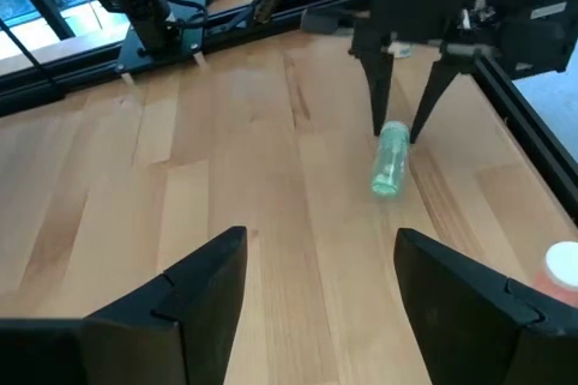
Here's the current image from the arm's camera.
Prompt: in camera coordinates (x right, y down, z forward), what is the position of the bottle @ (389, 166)? use centimetres.
Response: [8.5, -1.2, 32.4]

